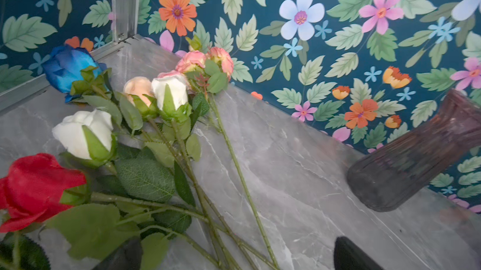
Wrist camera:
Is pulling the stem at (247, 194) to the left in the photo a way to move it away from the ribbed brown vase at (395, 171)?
yes
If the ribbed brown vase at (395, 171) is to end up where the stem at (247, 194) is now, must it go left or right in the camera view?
left
